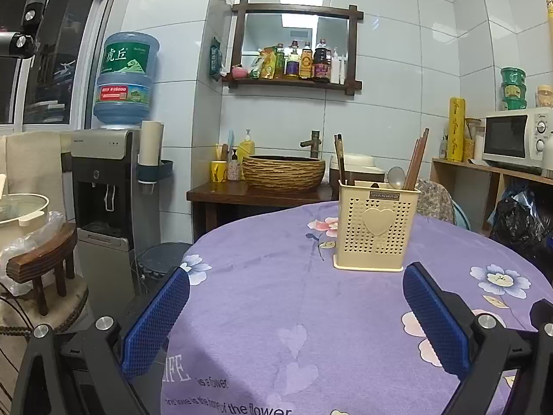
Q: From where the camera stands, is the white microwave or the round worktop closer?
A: round worktop
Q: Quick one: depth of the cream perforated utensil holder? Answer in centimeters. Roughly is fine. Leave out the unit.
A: 44
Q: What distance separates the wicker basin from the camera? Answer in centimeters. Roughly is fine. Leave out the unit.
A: 107
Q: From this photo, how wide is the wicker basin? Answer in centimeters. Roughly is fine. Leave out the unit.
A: 14
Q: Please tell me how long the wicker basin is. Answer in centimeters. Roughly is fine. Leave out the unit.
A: 35
